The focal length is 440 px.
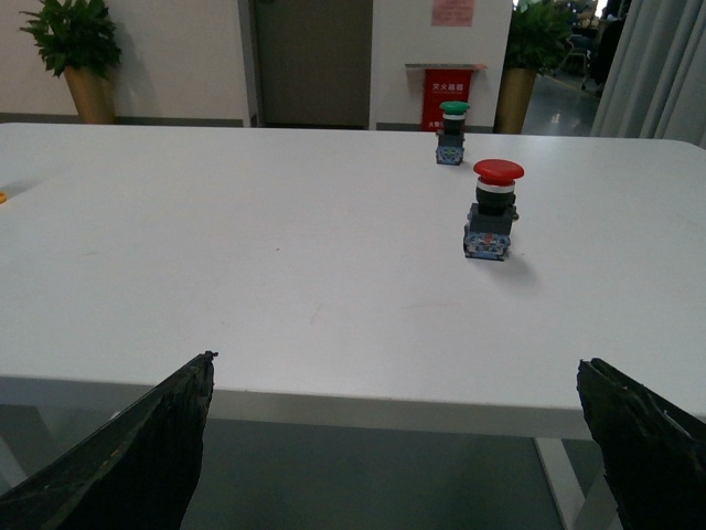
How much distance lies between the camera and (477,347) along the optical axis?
27.2cm

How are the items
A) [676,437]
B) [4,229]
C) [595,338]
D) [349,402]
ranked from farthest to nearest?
[4,229] → [595,338] → [349,402] → [676,437]

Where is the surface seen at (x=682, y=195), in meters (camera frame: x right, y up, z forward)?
(0.380, 0.086, 0.503)

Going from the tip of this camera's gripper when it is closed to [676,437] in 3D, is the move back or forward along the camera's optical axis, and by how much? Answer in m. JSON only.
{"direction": "back", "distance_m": 0.029}

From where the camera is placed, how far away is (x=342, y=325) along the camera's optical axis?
11.42 inches

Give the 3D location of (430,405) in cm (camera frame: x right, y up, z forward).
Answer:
(4.2, -7.3, 23.7)

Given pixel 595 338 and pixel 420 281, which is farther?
pixel 420 281

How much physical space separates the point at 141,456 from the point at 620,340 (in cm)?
29.4

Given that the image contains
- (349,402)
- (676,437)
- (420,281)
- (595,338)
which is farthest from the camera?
(420,281)

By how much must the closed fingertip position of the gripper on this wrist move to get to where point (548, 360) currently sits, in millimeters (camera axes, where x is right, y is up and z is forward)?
(109, -31, 162)

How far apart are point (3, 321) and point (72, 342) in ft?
0.201

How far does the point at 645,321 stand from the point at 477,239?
5.08 inches

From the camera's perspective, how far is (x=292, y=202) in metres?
0.468

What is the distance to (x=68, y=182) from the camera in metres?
0.513

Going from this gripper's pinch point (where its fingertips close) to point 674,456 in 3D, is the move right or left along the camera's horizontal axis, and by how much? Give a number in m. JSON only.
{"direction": "right", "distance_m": 0.045}

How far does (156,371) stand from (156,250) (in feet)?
0.512

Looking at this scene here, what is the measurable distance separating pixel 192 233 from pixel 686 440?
396mm

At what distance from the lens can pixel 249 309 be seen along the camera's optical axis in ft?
0.997

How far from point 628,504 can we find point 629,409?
0.061ft

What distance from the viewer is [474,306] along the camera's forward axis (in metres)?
0.308

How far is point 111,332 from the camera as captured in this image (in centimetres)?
28.2

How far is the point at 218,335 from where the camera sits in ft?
0.921

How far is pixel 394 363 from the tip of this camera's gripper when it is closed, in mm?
163

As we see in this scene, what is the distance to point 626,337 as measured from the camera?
28.3 centimetres

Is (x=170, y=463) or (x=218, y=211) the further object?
(x=218, y=211)

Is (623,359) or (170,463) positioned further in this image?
(623,359)

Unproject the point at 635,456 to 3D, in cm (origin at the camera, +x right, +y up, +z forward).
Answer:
(5.2, -3.4, 8.0)
